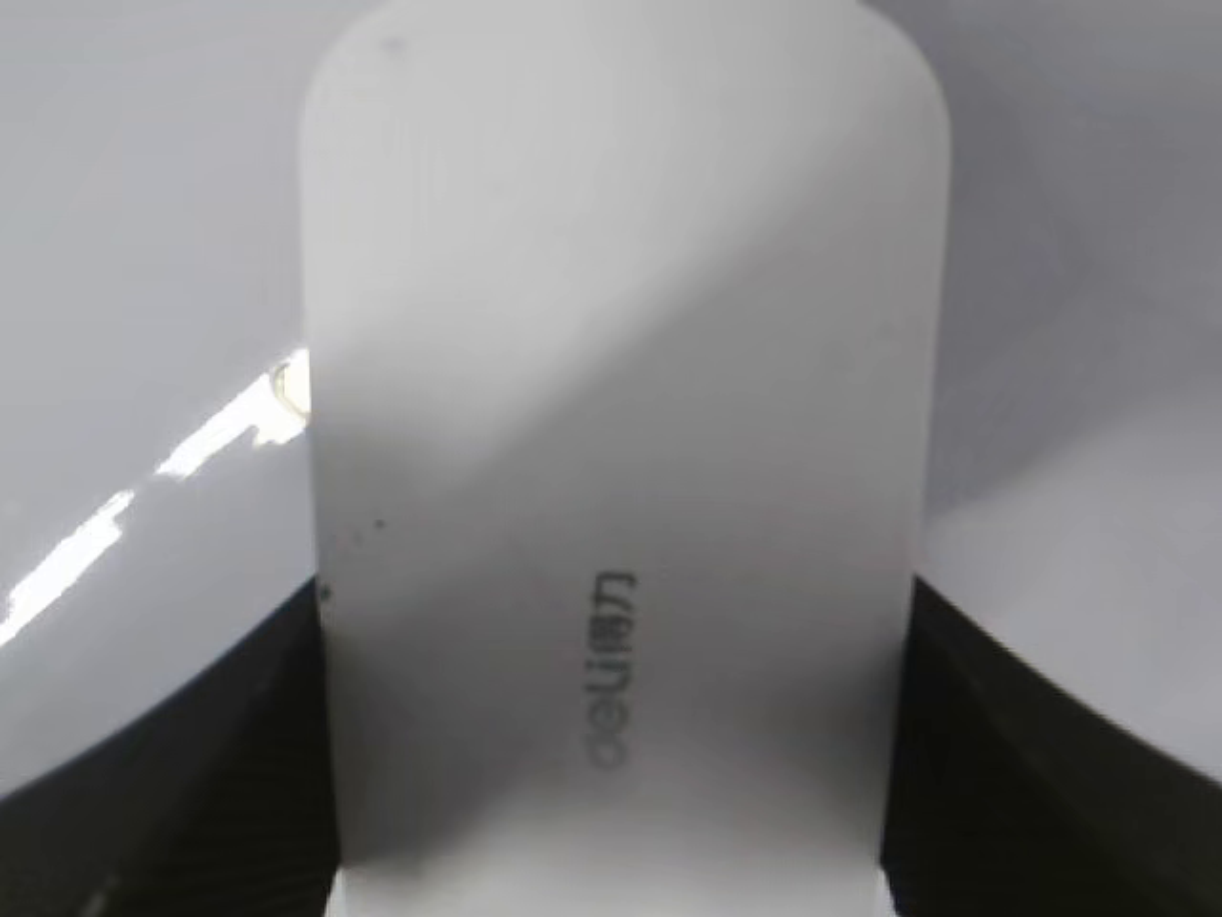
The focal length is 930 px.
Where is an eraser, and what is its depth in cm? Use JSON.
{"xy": [623, 478], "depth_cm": 9.1}
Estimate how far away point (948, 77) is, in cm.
14.0
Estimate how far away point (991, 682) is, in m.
0.087
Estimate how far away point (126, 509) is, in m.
0.170
